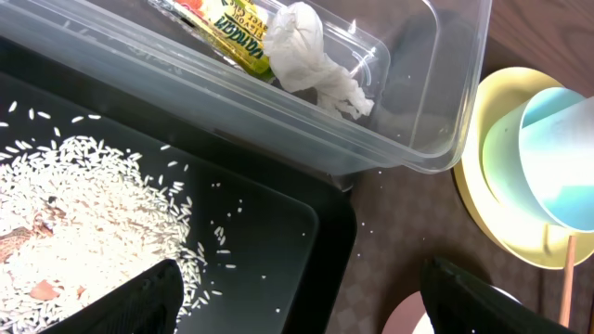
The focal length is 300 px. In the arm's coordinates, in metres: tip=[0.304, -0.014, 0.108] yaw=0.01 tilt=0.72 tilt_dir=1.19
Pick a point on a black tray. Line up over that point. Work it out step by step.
Black tray: at (269, 231)
Where the gripper would land: (244, 250)
Error right in the picture ≈ 0.017 m
Error up in the picture ≈ 0.012 m
Picture right, in the arm's axes = (cos(yaw), sin(yaw)) = (cos(0.01), sin(0.01)) = (1.000, 0.010)
Picture up, in the arm's axes = (-sin(yaw), cos(yaw)) = (-0.010, 1.000)
Move = error right × picture right + error up × picture up = 0.017 × (1.000, 0.010) + 0.012 × (-0.010, 1.000) = (0.017, 0.012) m
Target = tip + move = (0.304, -0.014) + (0.017, 0.012) = (0.321, -0.002) m
Length of the move = √(0.017² + 0.012²) = 0.021 m
Lined up before the move (within 0.02 m)? 0.021 ≥ 0.02, so no
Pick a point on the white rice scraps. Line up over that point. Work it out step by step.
White rice scraps: at (75, 213)
Where the gripper would land: (244, 250)
Error right in the picture ≈ -0.099 m
Error up in the picture ≈ 0.021 m
Picture right, in the arm's axes = (cos(yaw), sin(yaw)) = (cos(0.01), sin(0.01)) = (1.000, 0.010)
Picture up, in the arm's axes = (-sin(yaw), cos(yaw)) = (-0.010, 1.000)
Move = error right × picture right + error up × picture up = -0.099 × (1.000, 0.010) + 0.021 × (-0.010, 1.000) = (-0.099, 0.020) m
Target = tip + move = (0.304, -0.014) + (-0.099, 0.020) = (0.205, 0.006) m
Length of the move = √((-0.099)² + 0.020²) = 0.101 m
Lined up before the move (within 0.02 m)? 0.101 ≥ 0.02, so no
